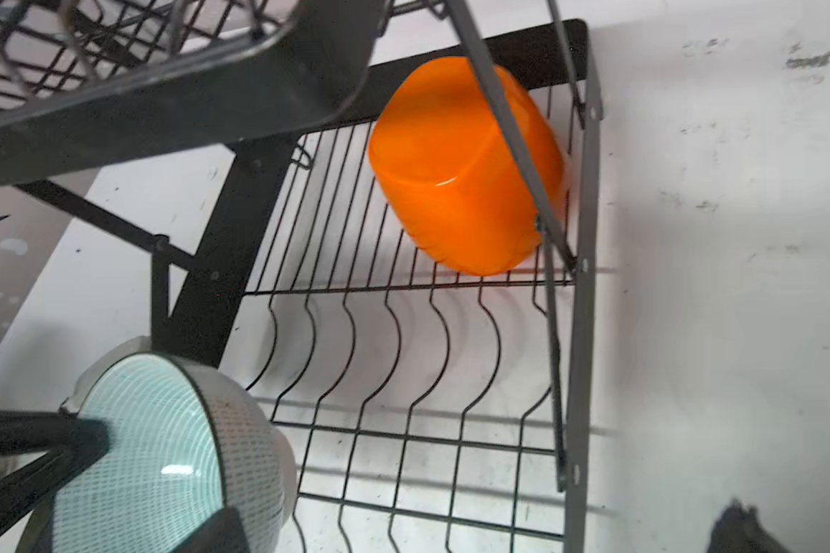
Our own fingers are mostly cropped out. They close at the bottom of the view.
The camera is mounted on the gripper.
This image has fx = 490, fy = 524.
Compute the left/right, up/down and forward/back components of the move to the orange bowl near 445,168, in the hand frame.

0.014 metres to the left / 0.011 metres up / 0.185 metres forward

